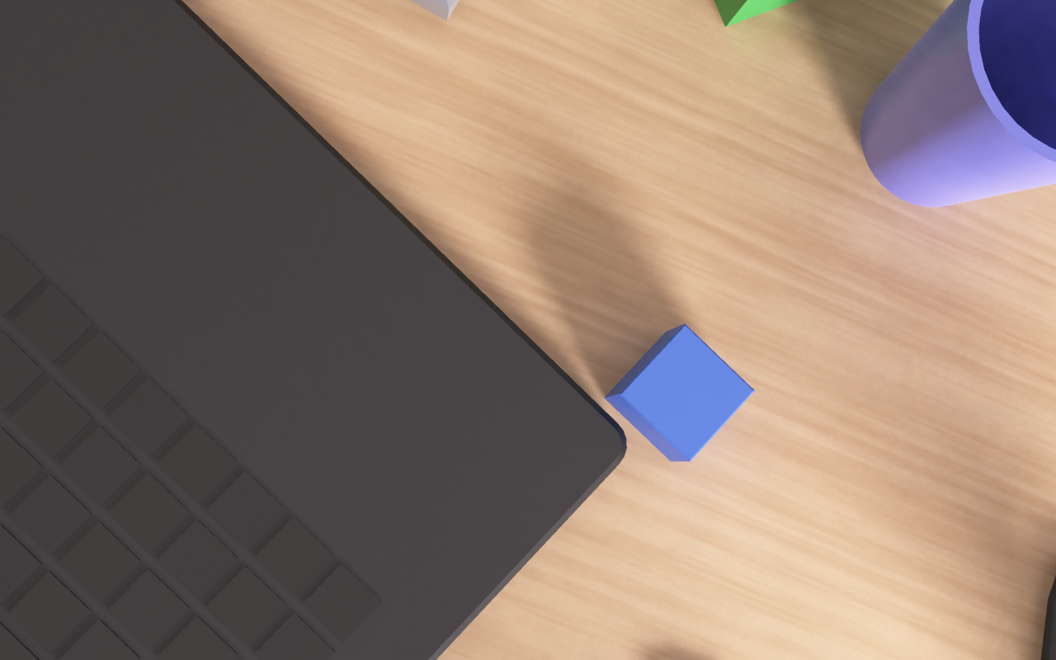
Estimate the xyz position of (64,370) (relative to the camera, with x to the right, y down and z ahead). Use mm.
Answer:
(-131, 11, 395)

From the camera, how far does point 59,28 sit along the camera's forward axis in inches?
15.91

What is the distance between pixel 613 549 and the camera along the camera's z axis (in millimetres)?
422

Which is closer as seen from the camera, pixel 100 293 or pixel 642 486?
pixel 100 293

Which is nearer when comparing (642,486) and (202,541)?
(202,541)

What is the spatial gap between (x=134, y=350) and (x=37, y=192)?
0.174 feet

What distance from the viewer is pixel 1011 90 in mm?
429

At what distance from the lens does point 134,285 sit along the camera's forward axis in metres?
0.400

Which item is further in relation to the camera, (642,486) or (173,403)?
(642,486)

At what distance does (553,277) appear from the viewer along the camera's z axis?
42.7 cm

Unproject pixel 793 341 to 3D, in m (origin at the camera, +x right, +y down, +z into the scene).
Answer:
(0.082, 0.004, 0.434)

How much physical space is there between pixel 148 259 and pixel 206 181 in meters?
0.028

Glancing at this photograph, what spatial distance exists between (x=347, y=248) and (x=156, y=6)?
9.0cm

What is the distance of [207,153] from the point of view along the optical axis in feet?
1.330

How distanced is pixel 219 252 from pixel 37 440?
7.3 cm

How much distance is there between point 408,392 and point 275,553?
0.059 m

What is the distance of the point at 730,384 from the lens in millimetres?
401

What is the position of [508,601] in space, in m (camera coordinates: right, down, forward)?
(-0.006, 0.081, 0.417)

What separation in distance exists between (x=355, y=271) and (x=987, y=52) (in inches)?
7.92

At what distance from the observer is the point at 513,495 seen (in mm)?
406

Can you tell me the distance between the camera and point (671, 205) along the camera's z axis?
433 mm
